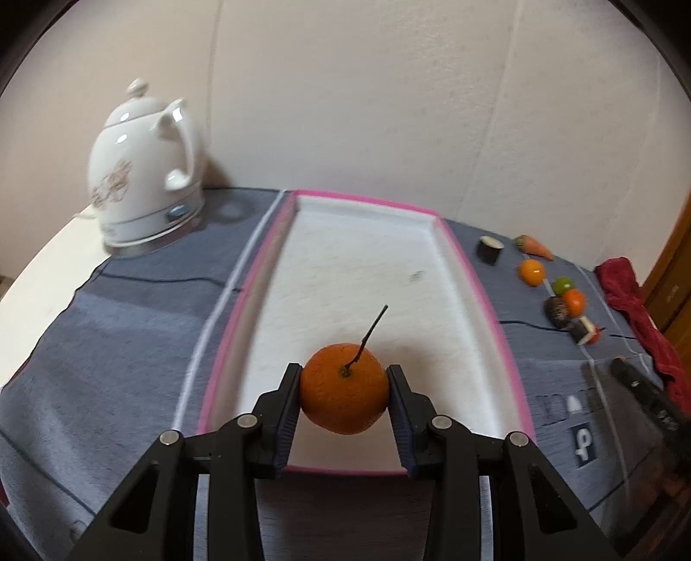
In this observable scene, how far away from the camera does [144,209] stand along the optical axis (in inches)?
7.99

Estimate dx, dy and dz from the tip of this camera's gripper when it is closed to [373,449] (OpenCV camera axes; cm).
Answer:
(1.8, 5.1, 0.6)

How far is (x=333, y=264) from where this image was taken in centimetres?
25.3

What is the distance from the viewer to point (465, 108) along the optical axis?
0.257m

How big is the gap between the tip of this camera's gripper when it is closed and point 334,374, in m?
0.033

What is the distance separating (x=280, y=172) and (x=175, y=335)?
0.276 meters

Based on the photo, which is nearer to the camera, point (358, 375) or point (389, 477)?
point (358, 375)

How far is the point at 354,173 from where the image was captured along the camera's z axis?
342mm

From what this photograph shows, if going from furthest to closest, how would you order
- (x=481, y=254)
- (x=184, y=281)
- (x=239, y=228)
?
(x=481, y=254) → (x=239, y=228) → (x=184, y=281)

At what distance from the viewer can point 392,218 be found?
0.323 m

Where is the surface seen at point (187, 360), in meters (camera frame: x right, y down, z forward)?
(-0.106, 0.041, 0.156)

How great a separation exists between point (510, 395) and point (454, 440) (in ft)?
0.377

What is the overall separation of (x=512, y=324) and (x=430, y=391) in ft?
0.448

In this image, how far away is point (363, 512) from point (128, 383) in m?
0.171

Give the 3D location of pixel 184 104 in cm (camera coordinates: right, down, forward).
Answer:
(-14.2, -17.7, 15.6)

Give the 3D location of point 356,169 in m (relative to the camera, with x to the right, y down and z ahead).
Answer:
(0.019, -0.183, 0.338)

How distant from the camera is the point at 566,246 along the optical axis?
382 mm

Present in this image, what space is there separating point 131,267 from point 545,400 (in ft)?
1.375

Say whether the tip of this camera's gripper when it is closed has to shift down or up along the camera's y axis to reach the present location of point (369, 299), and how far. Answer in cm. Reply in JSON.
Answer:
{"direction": "up", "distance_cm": 3.6}

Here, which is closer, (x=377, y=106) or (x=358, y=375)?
(x=358, y=375)

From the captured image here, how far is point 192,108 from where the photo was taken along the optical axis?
26.0 centimetres

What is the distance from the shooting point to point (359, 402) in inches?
3.69

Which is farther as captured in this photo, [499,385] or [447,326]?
[447,326]

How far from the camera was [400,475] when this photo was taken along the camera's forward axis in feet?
0.413

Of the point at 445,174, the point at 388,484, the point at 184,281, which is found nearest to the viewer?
the point at 388,484

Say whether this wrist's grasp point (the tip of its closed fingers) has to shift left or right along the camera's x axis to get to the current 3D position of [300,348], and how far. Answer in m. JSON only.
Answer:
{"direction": "left", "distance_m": 0.029}

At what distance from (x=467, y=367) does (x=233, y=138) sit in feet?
1.302
